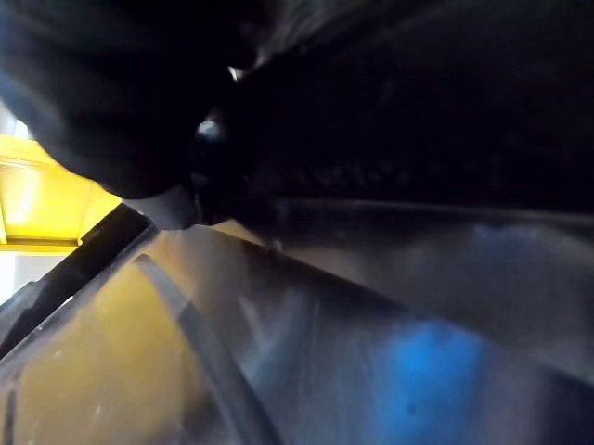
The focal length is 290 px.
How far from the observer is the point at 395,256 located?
7.6cm

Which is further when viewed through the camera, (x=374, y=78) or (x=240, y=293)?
(x=240, y=293)

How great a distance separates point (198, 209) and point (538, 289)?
0.324 feet

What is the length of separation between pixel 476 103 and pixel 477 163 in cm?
1.3

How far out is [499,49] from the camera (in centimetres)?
6.1

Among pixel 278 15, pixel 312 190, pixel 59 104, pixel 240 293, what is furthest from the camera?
pixel 240 293

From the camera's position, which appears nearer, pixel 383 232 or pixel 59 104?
pixel 59 104

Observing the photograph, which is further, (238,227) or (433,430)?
(238,227)

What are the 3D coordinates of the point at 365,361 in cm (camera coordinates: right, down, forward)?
(2.2, 3.4, 8.0)

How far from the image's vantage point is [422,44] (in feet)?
0.221

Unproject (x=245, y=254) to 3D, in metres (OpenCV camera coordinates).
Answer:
(-0.015, 0.007, 0.118)

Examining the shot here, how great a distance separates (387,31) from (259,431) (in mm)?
114

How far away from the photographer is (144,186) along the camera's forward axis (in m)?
0.074

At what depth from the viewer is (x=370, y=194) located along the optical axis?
0.084 meters

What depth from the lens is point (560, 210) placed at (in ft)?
0.194

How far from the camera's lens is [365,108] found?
7.7cm

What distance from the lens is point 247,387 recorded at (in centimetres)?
10.3

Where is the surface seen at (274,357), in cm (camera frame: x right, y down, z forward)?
(-0.3, 4.1, 10.1)

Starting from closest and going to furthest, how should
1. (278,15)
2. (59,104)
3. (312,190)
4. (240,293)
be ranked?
(59,104), (278,15), (312,190), (240,293)

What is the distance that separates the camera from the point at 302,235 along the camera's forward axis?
0.307 feet

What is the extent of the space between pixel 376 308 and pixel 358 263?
0.014m

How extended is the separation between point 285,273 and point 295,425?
0.046 m

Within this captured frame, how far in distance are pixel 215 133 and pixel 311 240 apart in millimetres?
52
